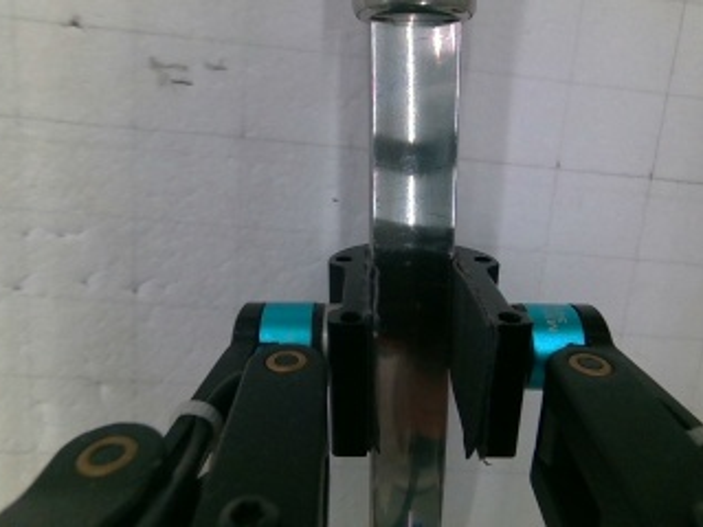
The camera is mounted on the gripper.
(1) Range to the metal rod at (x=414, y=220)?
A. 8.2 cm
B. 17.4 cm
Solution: A
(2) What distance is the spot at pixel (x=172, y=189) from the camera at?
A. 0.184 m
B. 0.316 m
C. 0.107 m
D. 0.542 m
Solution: C
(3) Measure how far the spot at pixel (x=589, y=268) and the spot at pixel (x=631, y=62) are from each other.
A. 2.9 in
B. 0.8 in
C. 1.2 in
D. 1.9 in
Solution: D
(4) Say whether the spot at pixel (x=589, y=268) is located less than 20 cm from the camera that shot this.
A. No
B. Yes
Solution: B
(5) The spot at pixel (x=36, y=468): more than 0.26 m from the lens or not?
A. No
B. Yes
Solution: A
